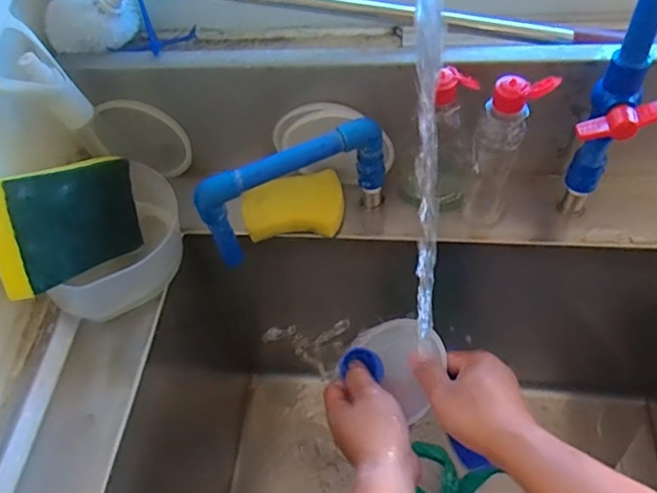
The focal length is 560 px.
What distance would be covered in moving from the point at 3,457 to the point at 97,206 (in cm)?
22.8

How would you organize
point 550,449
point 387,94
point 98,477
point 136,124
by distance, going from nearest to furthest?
point 550,449 < point 98,477 < point 387,94 < point 136,124

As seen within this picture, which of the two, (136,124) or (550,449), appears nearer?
(550,449)

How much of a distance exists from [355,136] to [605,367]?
0.711 metres

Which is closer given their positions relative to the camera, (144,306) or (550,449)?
(550,449)

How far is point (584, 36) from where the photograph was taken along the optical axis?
0.494m

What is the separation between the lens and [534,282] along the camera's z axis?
2.972 feet

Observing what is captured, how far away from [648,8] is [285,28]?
13.31 inches

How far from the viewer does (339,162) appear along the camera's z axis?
1.973 ft

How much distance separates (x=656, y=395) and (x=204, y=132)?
83.2 centimetres

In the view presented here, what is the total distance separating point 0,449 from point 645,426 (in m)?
0.817

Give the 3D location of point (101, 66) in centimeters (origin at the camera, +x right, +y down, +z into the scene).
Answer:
(-21.9, -17.3, 53.5)

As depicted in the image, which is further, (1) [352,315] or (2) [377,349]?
(1) [352,315]

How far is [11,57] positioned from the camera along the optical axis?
0.477 meters

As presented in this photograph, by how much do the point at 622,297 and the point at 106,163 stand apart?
82.5 cm

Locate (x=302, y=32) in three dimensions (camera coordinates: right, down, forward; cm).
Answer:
(-2.7, -22.5, 58.5)

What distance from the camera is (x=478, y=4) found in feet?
1.809

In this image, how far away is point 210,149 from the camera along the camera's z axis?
2.085 ft

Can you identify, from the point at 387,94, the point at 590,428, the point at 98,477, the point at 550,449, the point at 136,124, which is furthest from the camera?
the point at 590,428

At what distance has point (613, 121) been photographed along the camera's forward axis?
0.433m

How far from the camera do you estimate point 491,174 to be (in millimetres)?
510

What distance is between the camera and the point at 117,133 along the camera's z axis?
0.585 m

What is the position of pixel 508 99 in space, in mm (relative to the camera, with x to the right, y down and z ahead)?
(149, -122, 461)
